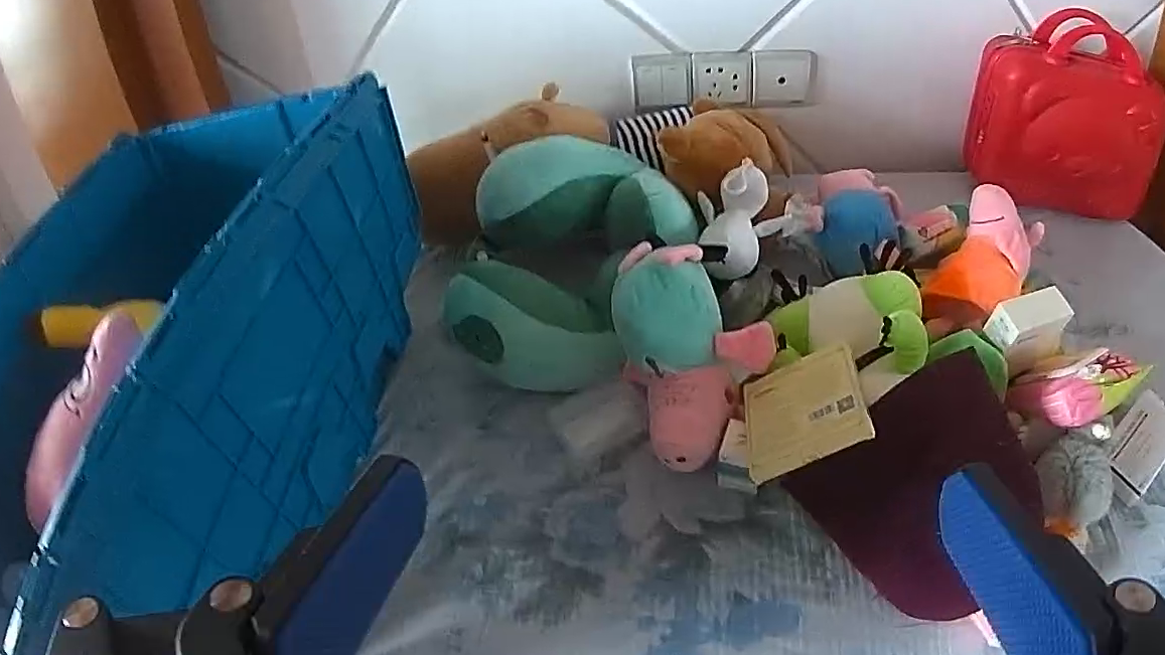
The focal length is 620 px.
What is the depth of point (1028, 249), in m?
0.601
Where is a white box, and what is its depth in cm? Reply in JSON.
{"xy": [1027, 324], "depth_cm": 47.2}
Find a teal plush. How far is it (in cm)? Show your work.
Position in the image: (529, 333)
Edge pixels: (447, 290), (610, 377)
Size in the image = sqrt((610 - 447)^2 + (377 - 290)^2) = 185 px
Actual size: about 18.0 cm
Depth = focal length * actual size / size in the image = 620 * 18.0 / 185 = 60.3 cm
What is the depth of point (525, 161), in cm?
62.8
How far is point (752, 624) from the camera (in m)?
0.435
